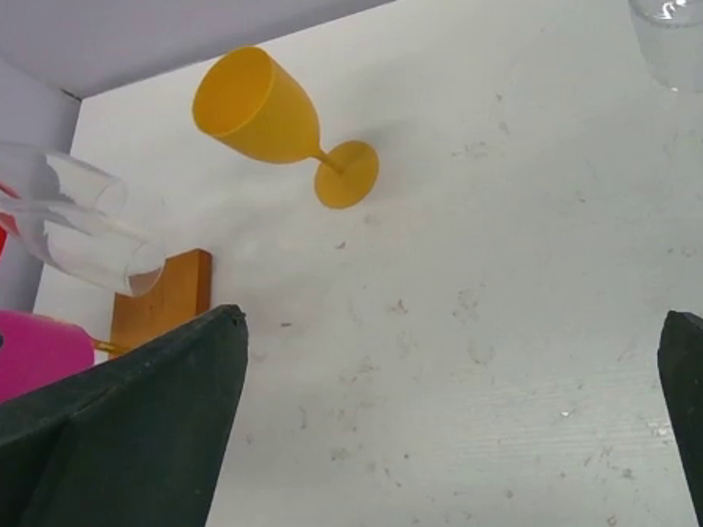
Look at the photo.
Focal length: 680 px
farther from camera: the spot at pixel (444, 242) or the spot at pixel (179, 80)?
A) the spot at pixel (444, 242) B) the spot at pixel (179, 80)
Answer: B) the spot at pixel (179, 80)
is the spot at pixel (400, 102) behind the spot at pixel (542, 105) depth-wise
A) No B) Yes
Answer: B) Yes
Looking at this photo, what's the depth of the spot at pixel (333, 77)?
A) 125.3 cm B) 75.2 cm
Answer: B) 75.2 cm
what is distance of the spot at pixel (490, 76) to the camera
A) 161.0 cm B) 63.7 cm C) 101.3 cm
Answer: B) 63.7 cm
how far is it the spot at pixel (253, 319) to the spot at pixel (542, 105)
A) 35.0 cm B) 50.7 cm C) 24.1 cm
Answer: A) 35.0 cm
